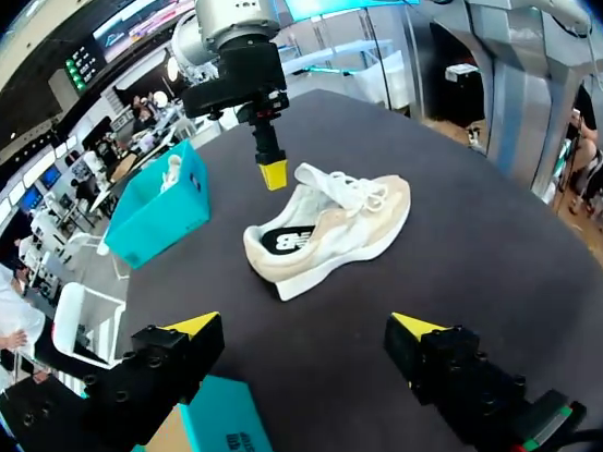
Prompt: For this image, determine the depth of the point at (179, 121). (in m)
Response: 2.163 metres

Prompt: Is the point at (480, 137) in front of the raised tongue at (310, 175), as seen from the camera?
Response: No

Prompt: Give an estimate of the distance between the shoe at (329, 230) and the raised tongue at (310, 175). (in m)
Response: 0.074 metres

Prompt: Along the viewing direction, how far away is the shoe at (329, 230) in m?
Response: 0.296 metres

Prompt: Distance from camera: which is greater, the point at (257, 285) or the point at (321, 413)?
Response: The point at (257, 285)

